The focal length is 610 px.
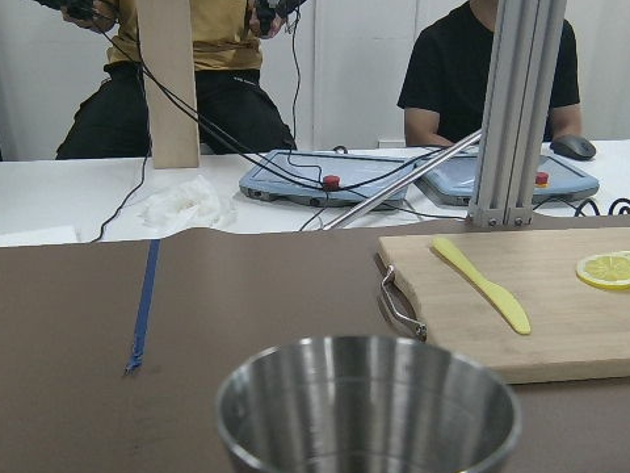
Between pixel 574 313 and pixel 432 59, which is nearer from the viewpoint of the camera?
pixel 574 313

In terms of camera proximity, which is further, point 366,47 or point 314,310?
point 366,47

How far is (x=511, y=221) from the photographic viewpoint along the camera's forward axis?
0.706 m

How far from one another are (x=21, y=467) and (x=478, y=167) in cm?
53.8

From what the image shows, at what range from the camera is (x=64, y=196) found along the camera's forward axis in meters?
1.094

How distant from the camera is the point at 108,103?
1.498 meters

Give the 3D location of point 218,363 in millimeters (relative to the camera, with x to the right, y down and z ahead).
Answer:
(-74, 98, 467)

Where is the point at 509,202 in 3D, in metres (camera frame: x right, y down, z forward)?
(0.221, -0.038, 0.699)

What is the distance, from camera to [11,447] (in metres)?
0.380

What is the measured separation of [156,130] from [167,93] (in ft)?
0.272

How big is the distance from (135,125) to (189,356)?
1100mm

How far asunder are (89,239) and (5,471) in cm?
59.8

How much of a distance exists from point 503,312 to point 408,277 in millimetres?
93

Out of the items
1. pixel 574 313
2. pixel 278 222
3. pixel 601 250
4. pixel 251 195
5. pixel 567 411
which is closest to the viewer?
pixel 567 411

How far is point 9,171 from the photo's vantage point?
1.225 m

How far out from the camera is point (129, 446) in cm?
38.3

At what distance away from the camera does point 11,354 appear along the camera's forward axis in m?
0.473

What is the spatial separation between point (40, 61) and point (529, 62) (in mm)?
2131

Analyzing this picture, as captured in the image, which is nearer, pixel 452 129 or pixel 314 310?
pixel 314 310

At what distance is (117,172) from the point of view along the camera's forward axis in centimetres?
122.5

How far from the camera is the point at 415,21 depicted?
8.279 ft

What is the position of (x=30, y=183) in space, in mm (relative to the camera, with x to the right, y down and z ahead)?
(-543, -102, 1159)

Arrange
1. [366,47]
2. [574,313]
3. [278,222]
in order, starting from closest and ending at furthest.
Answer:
[574,313] → [278,222] → [366,47]
